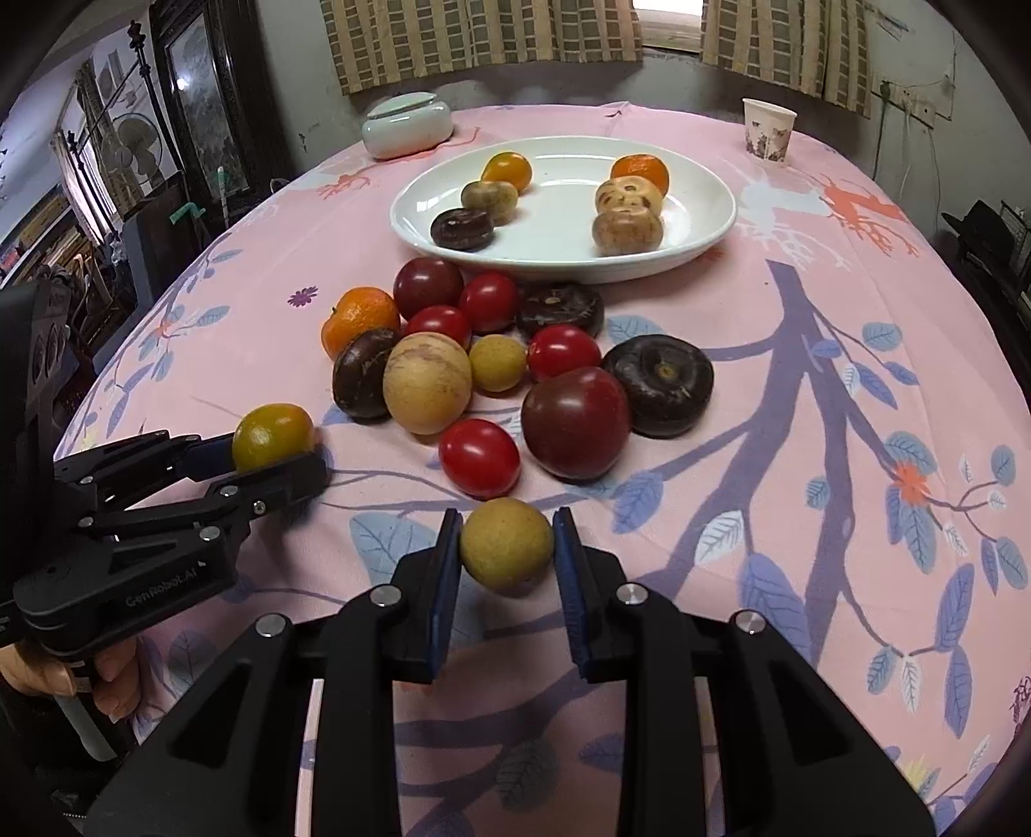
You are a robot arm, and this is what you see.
Query: If you extend the line from the paper cup through the small tan round fruit located at 506,543 beyond the small tan round fruit located at 506,543, does it keep heading left or right horizontally?
Result: left
Query: With x increasing toward the image's left edge, which of the paper cup or the small tan round fruit located at 506,543 has the smaller x?
Result: the paper cup
Query: With fake shallow focus locked on the nearest part of the scene, which of the paper cup or the large tan fruit located at 427,384 would look softer?
Result: the paper cup
